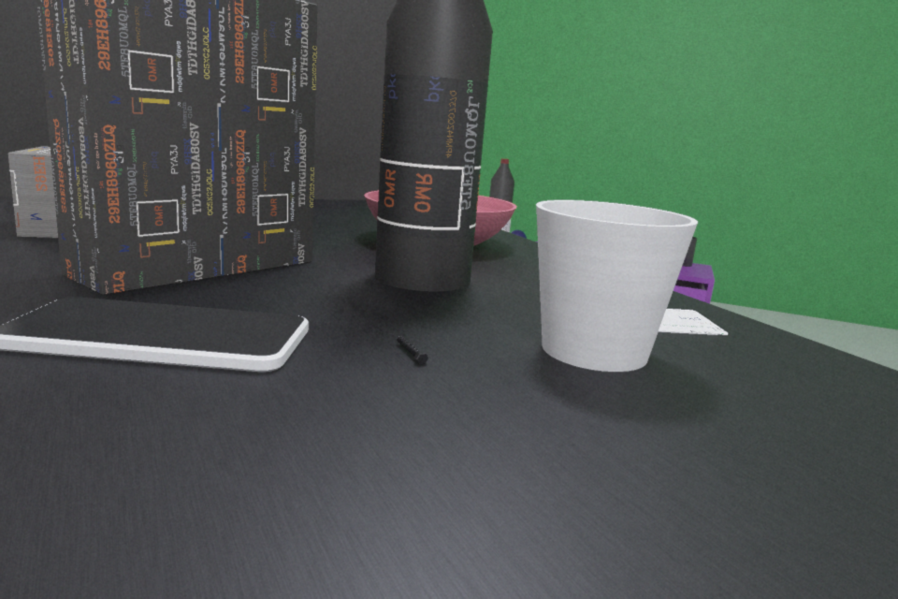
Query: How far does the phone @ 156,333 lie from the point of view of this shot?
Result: The camera is 329 millimeters from the phone @ 156,333.
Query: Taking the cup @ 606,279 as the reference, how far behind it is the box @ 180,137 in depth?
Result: It's 95 millimeters deeper.
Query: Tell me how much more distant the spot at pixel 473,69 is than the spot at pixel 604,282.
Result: About 115 millimeters further away.
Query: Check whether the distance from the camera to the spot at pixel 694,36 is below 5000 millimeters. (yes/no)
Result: yes
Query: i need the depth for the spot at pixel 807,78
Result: Roughly 3251 millimeters.
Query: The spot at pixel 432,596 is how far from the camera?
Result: Around 177 millimeters.
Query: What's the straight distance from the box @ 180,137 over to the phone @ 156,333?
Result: Approximately 158 millimeters.
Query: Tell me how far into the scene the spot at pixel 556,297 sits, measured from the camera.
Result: The depth is 349 millimeters.
